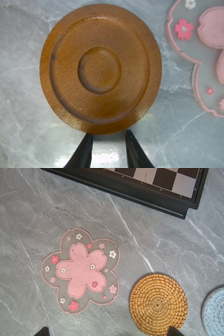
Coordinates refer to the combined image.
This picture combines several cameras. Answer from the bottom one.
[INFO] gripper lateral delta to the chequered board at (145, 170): Right 65 mm
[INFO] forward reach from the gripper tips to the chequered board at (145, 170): 202 mm
